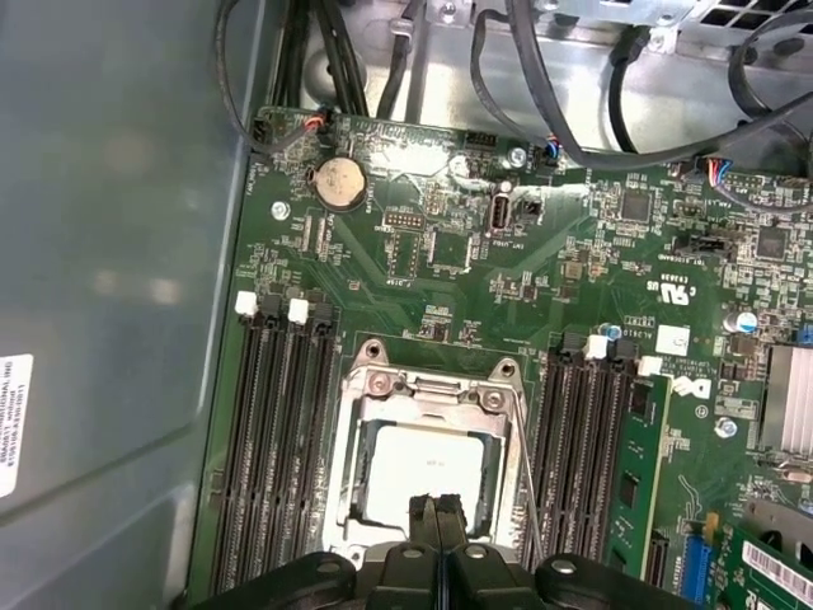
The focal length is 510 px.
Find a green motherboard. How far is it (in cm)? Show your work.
Pixel: (470, 250)
Edges: (219, 358), (768, 363)
Apparent span = sqrt((768 - 219)**2 + (363 - 358)**2) = 549 px
True span ~ 22.7 cm
Distance = focal length * true span / apparent span = 510 * 22.7 / 549 = 21.1 cm
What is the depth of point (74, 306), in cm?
11.7
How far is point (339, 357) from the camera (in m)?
0.208
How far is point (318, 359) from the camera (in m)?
0.205
